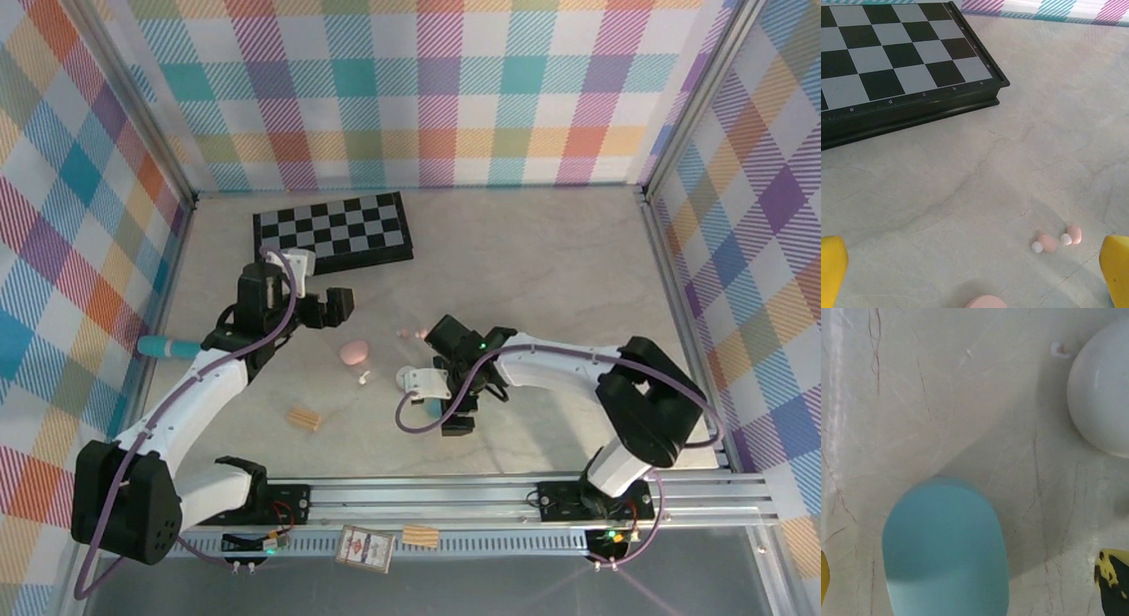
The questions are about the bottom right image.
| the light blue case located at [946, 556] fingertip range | 0.7 centimetres |
